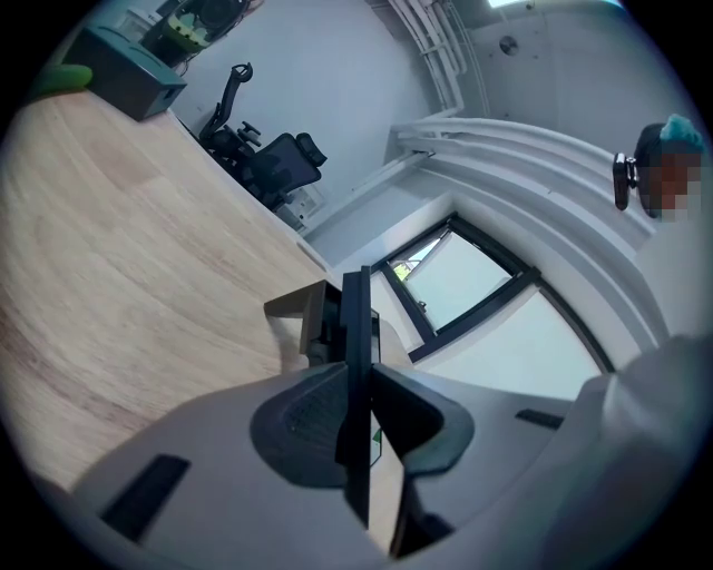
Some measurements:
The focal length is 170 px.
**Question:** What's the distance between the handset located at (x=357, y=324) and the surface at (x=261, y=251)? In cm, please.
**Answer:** 21.5cm

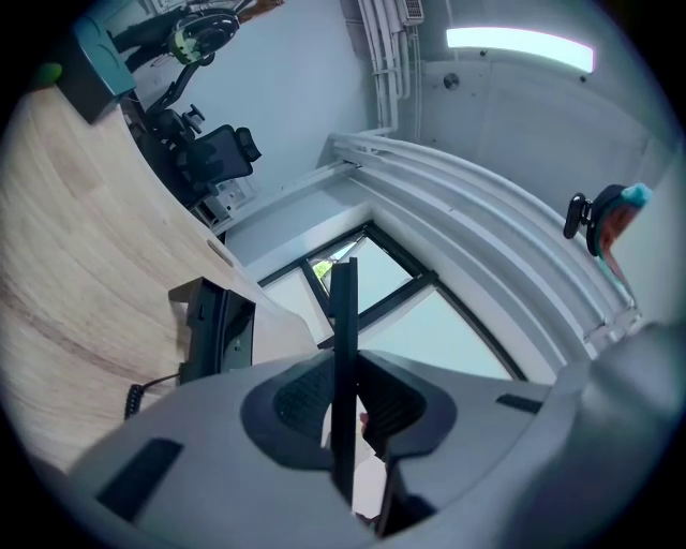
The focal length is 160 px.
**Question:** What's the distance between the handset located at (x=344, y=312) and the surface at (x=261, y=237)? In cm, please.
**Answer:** 173.4cm

